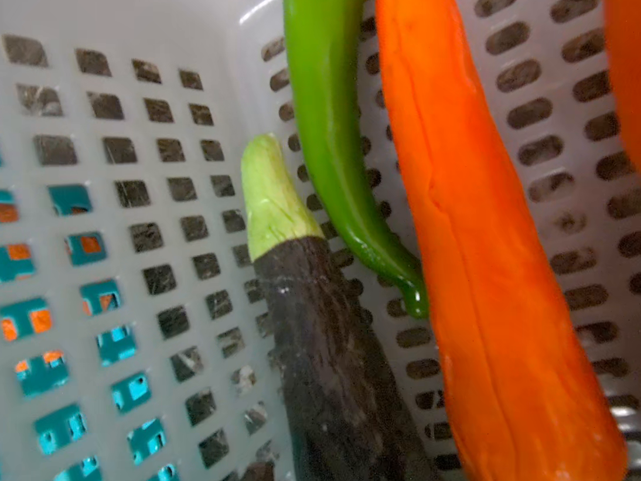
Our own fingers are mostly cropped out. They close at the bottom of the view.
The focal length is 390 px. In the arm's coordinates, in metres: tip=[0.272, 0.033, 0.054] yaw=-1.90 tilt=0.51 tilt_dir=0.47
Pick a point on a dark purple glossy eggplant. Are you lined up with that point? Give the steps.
Dark purple glossy eggplant: at (326, 371)
Spot straight below the gripper: (337, 478)
Error right in the picture ~ -0.005 m
Error up in the picture ~ 0.023 m
Picture right, in the arm's axes = (cos(yaw), sin(yaw)) = (cos(-1.90), sin(-1.90)) = (-0.323, -0.946)
Picture up, in the arm's axes = (-sin(yaw), cos(yaw)) = (0.946, -0.323)
Move = error right * picture right + error up * picture up = -0.005 * (-0.323, -0.946) + 0.023 * (0.946, -0.323) = (0.023, -0.003) m
New position = tip + move = (0.272, 0.033) + (0.023, -0.003) = (0.295, 0.030) m
Length of the move = sqrt(0.023**2 + (-0.003)**2) = 0.023 m
Lined up (within 0.02 m)? 0.023 >= 0.02, so no
